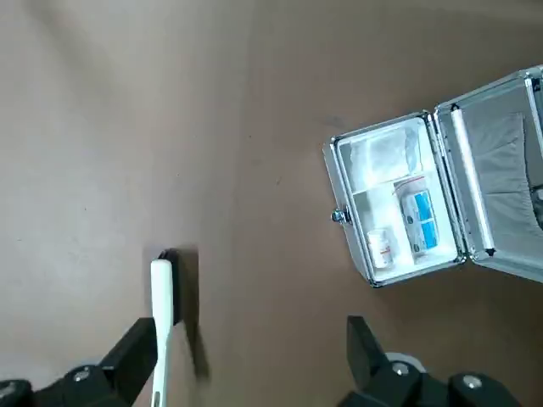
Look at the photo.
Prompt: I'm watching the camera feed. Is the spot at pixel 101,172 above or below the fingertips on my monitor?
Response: above

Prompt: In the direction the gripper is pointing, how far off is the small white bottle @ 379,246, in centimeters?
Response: 36.1 centimeters

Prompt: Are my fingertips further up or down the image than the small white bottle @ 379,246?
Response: down

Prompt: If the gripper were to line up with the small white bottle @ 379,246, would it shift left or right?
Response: right

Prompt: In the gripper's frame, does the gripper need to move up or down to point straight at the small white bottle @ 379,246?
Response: down

